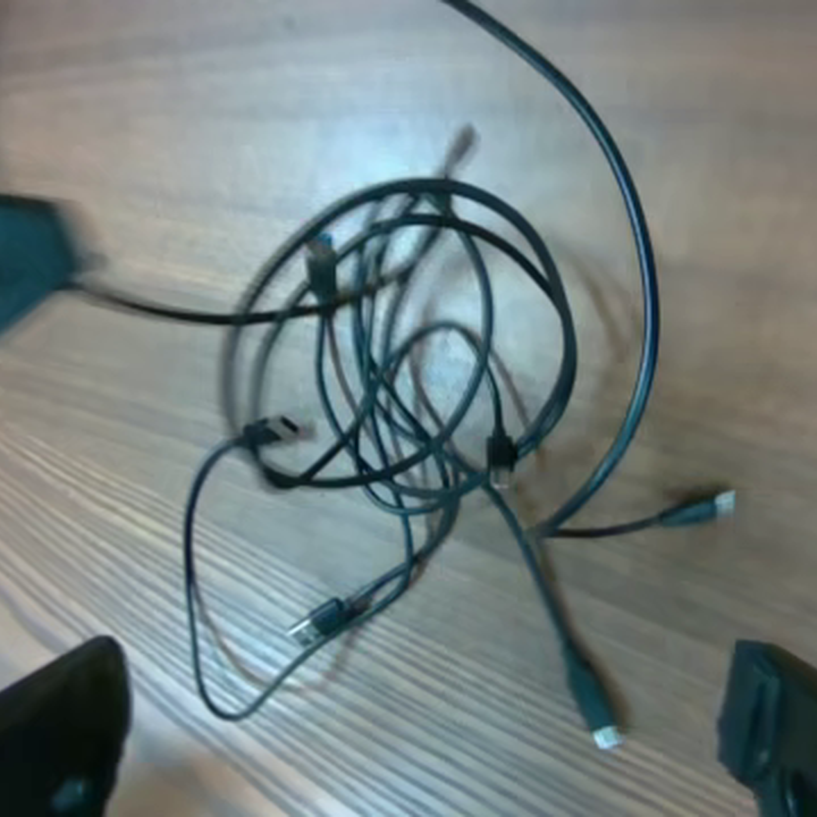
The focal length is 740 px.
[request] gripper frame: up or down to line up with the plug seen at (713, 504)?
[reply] down
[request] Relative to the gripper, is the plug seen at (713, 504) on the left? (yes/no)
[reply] no
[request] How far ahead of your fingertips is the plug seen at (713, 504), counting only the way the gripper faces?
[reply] 16.6 cm
